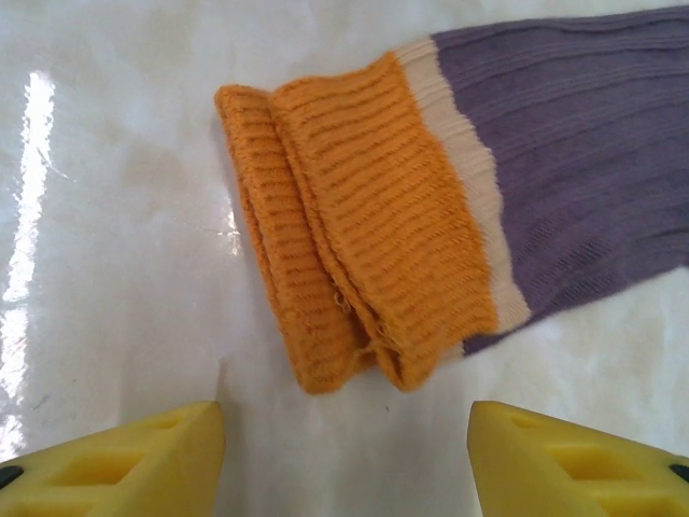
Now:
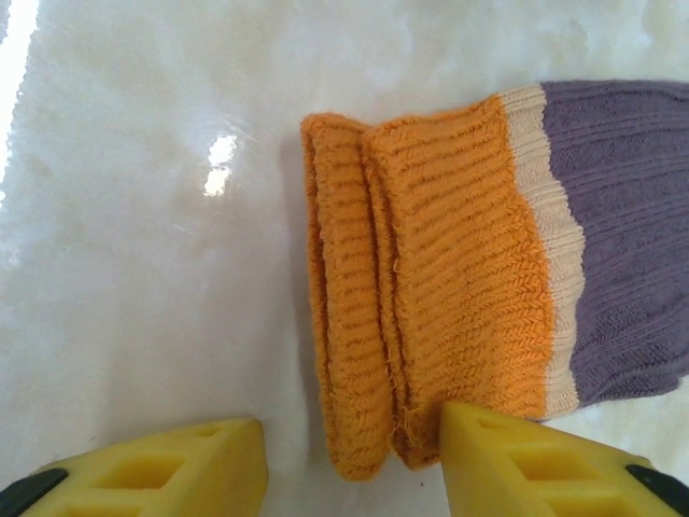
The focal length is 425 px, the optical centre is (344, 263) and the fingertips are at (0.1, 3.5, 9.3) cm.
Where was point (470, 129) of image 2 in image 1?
[371, 83]
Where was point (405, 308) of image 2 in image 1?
[336, 239]
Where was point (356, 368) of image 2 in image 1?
[300, 292]
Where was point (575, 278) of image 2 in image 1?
[491, 194]
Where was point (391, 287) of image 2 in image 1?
[317, 222]
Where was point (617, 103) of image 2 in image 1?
[507, 41]
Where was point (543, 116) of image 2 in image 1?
[438, 63]
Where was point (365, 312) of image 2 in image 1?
[300, 245]
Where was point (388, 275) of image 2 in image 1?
[312, 212]
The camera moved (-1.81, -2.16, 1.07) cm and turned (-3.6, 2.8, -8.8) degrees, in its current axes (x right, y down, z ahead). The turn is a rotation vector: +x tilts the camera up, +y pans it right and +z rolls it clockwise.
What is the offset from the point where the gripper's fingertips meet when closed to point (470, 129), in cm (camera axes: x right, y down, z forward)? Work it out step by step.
Same point in image 1: (371, 83)
Lens distortion: small
With the camera's turn undone = (371, 83) rotated by (3.6, -2.8, 8.8) degrees = (381, 56)
Parallax in x = 381 − 470 = -89 px
Pixels from centre = 381 − 344 = 37 px
Depth = (focal length × move right − pixels from centre × move ahead) ÷ parallax = (425 × (-1.81) − 37 × 1.07) ÷ (-89) = (-769.25 − 39.59) ÷ (-89) = -808.84 ÷ (-89) = 9.1 cm
Right of the camera = (x − centre x) × depth ÷ focal length = (470 − 344) × 9.1 ÷ 425 = 2.7 cm
Down from the camera = (y − centre y) × depth ÷ focal length = (129 − 263) × 9.1 ÷ 425 = -2.9 cm
Offset = (right, down, depth) − fingertips = (2.7, -2.9, 9.1) − (0.1, 3.5, 9.3) = (2.6, -6.4, -0.2) cm
Would closing now pinch that exact spot? no
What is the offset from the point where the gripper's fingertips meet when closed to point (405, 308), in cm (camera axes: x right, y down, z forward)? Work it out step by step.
Same point in image 1: (336, 239)
Lens distortion: small
With the camera's turn undone = (336, 239) rotated by (3.6, -2.8, 8.8) degrees = (321, 210)
Parallax in y = 210 − 308 = -98 px
Pixels from centre = 210 − 263 = -53 px
Depth = (focal length × move down − pixels from centre × move ahead) ÷ parallax = (425 × (-2.16) − (-53) × 1.07) ÷ (-98) = (-918 − (-56.71)) ÷ (-98) = -861.29 ÷ (-98) = 8.8 cm
Right of the camera = (x − centre x) × depth ÷ focal length = (405 − 344) × 8.8 ÷ 425 = 1.3 cm
Down from the camera = (y − centre y) × depth ÷ focal length = (308 − 263) × 8.8 ÷ 425 = 0.9 cm
Offset = (right, down, depth) − fingertips = (1.3, 0.9, 8.8) − (0.1, 3.5, 9.3) = (1.2, -2.6, -0.5) cm
Would closing now pinch that exact spot? no
